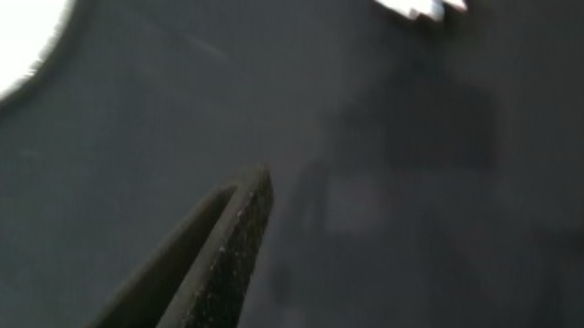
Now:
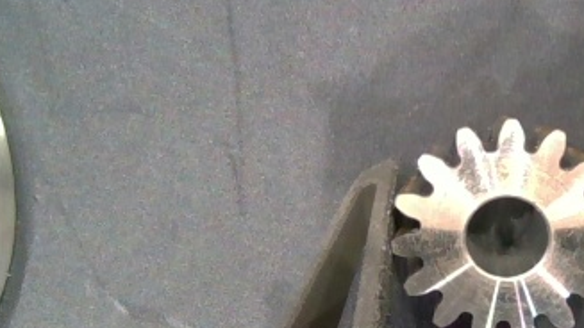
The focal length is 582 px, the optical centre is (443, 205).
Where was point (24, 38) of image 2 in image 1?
out of view
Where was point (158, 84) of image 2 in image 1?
out of view
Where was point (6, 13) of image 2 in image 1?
out of view
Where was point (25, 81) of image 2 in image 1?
out of view
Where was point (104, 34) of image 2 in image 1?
out of view
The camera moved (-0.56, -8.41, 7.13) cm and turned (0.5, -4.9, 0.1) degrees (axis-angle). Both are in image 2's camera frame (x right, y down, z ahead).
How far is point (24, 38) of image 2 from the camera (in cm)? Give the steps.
Match in image 1: out of view, so can't triangulate
Depth by eye: about 12.6 cm
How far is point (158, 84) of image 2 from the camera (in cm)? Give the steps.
Match in image 1: out of view, so can't triangulate
Depth by eye: about 12.7 cm
